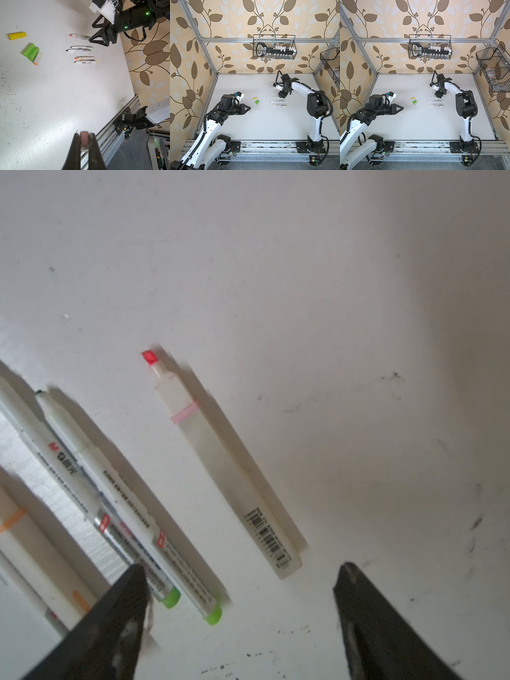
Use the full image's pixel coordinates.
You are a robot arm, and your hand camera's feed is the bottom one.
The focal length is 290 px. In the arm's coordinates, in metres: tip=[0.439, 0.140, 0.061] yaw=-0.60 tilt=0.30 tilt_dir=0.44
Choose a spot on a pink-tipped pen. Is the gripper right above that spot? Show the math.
Pink-tipped pen: pixel (221, 470)
Where the gripper would land: (223, 503)
Offset right in the image ≈ -0.001 m
Offset up in the image ≈ 0.020 m
Image right, in the arm's axes = (cos(yaw), sin(yaw)) = (cos(-0.60), sin(-0.60)) = (0.825, -0.565)
Image up, in the arm's axes = (-sin(yaw), cos(yaw)) = (0.565, 0.825)
Move = offset right × image right + offset up × image up = -0.001 × (0.825, -0.565) + 0.020 × (0.565, 0.825) = (0.010, 0.017) m
New position = tip + move = (0.439, 0.140) + (0.010, 0.017) = (0.449, 0.157) m
Distance to move = √(0.010² + 0.017²) = 0.01972 m
Lined up (within 0.02 m)? 0.01972 < 0.02, so yes
